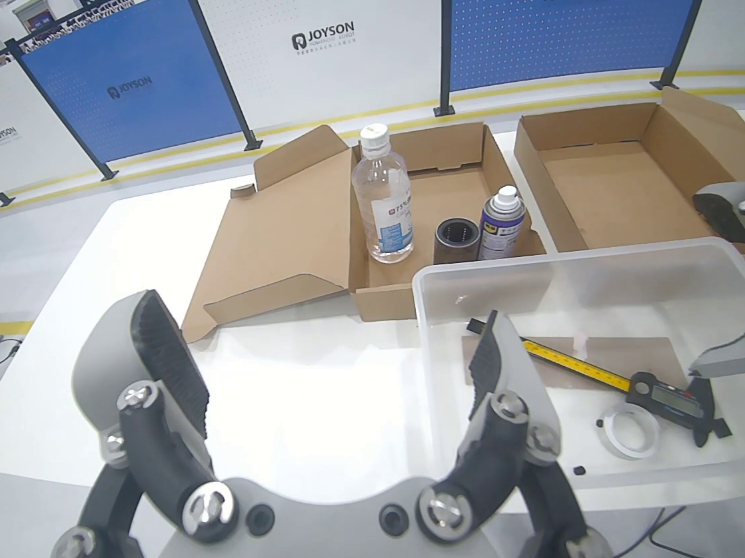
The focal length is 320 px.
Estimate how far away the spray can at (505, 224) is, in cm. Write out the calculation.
Physical size ~ 4.2 cm
Opposite edges: (481, 219), (520, 228)
Size in the image = sqrt((520 - 481)**2 + (228 - 219)**2) = 40 px
Distance from the camera = focal length * physical size / size in the image = 320 * 4.2 / 40 = 33.6 cm
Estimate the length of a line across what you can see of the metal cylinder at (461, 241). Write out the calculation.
Physical size ~ 4.8 cm
Opposite edges: (434, 241), (478, 241)
Size in the image = 478 - 434 = 44 px
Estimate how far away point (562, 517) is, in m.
0.07
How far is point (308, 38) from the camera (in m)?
2.02
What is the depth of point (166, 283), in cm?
54.6
